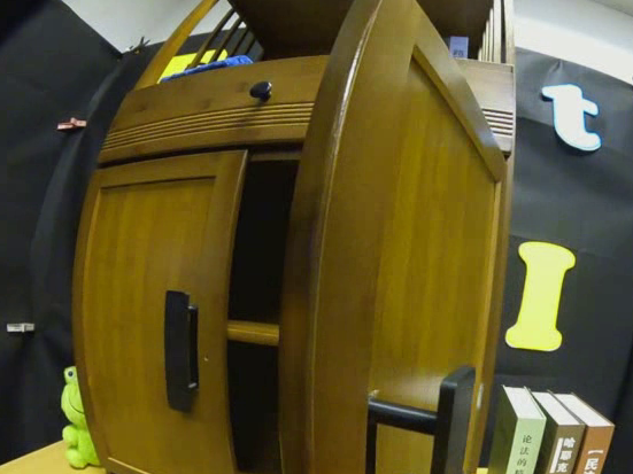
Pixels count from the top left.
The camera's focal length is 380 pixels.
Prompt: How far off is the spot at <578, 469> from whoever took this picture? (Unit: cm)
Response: 29.7

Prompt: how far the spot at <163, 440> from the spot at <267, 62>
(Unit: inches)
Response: 22.3

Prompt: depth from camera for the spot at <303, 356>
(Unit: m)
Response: 0.115

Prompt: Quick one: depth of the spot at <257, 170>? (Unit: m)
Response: 0.449

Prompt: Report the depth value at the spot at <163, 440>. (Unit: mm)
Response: 397

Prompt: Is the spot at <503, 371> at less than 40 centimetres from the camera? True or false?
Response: false

